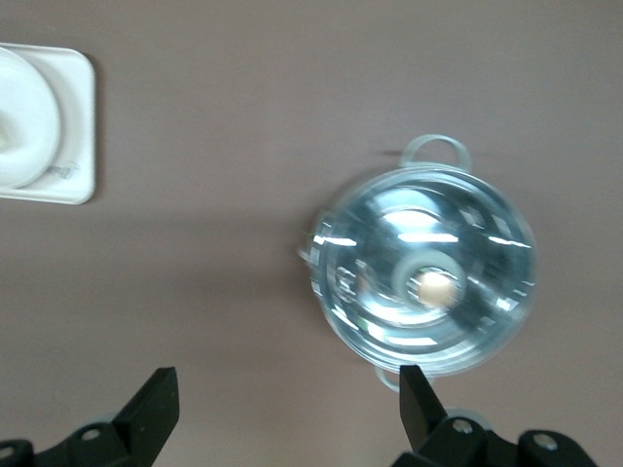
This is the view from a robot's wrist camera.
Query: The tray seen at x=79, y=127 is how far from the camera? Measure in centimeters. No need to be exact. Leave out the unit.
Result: 55
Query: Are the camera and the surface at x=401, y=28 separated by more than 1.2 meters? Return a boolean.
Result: false
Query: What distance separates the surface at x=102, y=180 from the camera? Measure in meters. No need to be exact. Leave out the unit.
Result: 0.56
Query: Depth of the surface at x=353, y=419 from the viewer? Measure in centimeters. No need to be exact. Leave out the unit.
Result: 60
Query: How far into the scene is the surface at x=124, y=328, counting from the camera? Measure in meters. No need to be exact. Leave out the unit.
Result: 0.60
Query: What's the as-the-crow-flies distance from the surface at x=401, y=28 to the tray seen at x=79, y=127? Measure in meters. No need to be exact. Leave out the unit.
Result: 0.48
